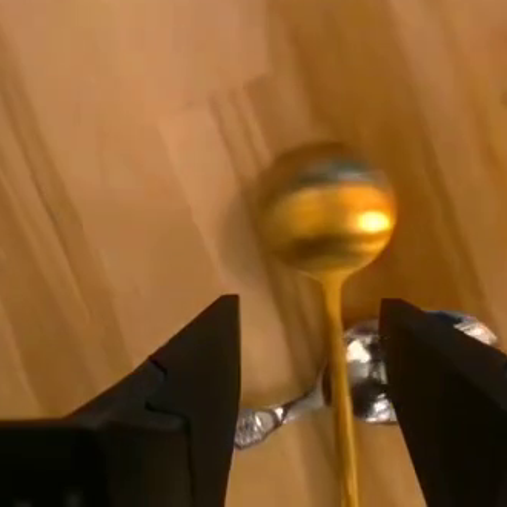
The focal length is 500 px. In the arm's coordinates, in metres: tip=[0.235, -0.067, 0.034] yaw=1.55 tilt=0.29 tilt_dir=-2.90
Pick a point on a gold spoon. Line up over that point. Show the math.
Gold spoon: at (324, 218)
Going straight down, the gripper lands at: (320, 284)
Gap right in the image ~ 0.002 m
Gap up in the image ~ 0.019 m
Image right, in the arm's axes = (cos(yaw), sin(yaw)) = (cos(1.55), sin(1.55)) = (0.021, 1.000)
Image up, in the arm's axes = (-sin(yaw), cos(yaw)) = (-1.000, 0.021)
Move = gap right * image right + gap up * image up = 0.002 * (0.021, 1.000) + 0.019 * (-1.000, 0.021) = (-0.019, 0.002) m
Target = tip + move = (0.235, -0.067) + (-0.019, 0.002) = (0.216, -0.065) m
Length of the move = sqrt((-0.019)**2 + 0.002**2) = 0.019 m
Already lined up (within 0.02 m)? 0.019 < 0.02, so yes
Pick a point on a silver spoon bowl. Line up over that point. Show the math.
Silver spoon bowl: at (367, 369)
Going straight down, the gripper lands at: (320, 284)
Gap right in the image ~ 0.016 m
Gap up in the image ~ -0.028 m
Image right, in the arm's axes = (cos(yaw), sin(yaw)) = (cos(1.55), sin(1.55)) = (0.021, 1.000)
Image up, in the arm's axes = (-sin(yaw), cos(yaw)) = (-1.000, 0.021)
Move = gap right * image right + gap up * image up = 0.016 * (0.021, 1.000) + (-0.028) * (-1.000, 0.021) = (0.028, 0.015) m
Target = tip + move = (0.235, -0.067) + (0.028, 0.015) = (0.263, -0.052) m
Length of the move = sqrt(0.028**2 + 0.015**2) = 0.032 m
Already lined up (within 0.02 m)? 0.032 >= 0.02, so no
